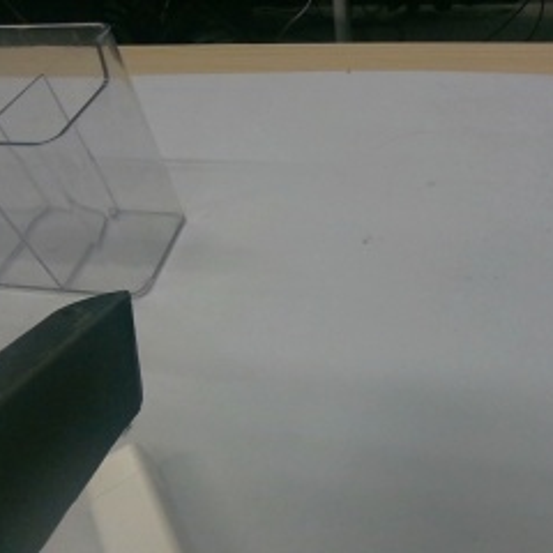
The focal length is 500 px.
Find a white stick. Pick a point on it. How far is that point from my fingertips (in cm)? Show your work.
Where the fingertips would meet: at (372, 314), depth ~ 11.2 cm
White stick: at (127, 508), depth ~ 15.8 cm
Forward = object depth - fingertip depth = 15.8 - 11.2 = 4.6 cm
Right of the fingertips ~ -7.4 cm
Down from the fingertips ~ 6.5 cm
Total distance = sqrt(forward**2 + right**2 + down**2) = sqrt(4.6**2 + (-7.4)**2 + 6.5**2) = 10.9 cm
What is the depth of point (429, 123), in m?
0.306
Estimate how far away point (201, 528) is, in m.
0.167
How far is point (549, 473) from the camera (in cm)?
16.8
